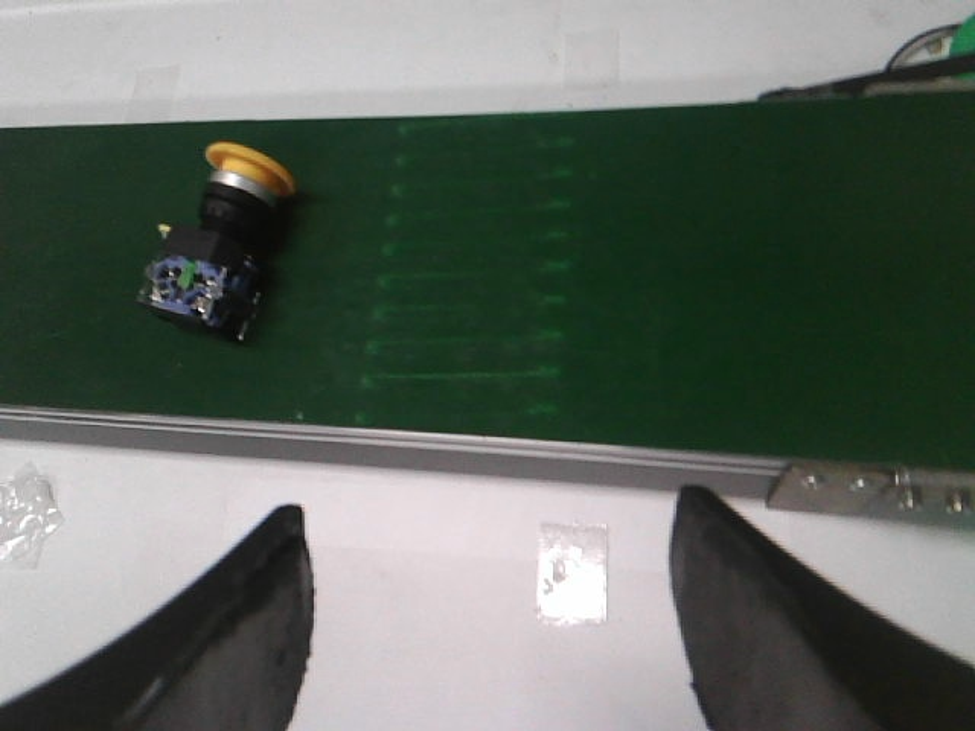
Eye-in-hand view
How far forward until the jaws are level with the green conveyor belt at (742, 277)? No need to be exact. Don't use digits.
one hundred seventy-four millimetres
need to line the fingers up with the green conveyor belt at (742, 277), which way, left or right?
right
